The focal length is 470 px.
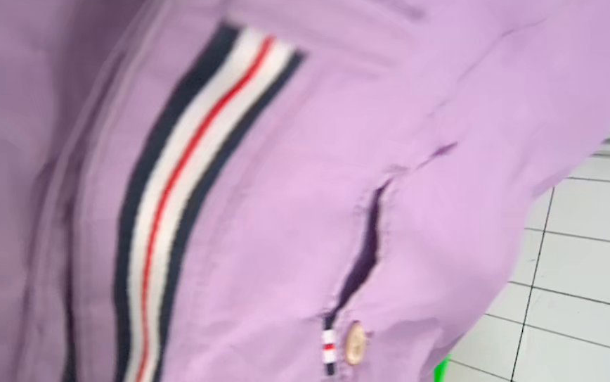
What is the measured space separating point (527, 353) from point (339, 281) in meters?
0.757

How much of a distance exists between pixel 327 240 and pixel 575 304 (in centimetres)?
77.9

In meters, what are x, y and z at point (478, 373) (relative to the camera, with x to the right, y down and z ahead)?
(0.264, 0.275, 0.821)

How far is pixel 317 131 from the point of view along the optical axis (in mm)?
96

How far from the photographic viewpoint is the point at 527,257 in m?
0.837

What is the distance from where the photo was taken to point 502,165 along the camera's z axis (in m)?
0.180

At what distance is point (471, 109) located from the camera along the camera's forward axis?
0.519ft

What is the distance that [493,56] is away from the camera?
0.150m

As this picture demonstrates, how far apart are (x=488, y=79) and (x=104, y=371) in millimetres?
131

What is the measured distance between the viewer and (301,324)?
13.9cm

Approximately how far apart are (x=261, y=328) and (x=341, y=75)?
6.6 cm

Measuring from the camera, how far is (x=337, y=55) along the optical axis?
84 millimetres

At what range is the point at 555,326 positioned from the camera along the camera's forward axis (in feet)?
2.629

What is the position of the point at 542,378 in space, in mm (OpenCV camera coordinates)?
(339, 264, 791)

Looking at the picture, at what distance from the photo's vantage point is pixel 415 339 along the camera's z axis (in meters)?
0.216

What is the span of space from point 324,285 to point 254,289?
0.033 meters

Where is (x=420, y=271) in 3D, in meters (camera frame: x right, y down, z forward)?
(0.041, 0.029, 0.191)
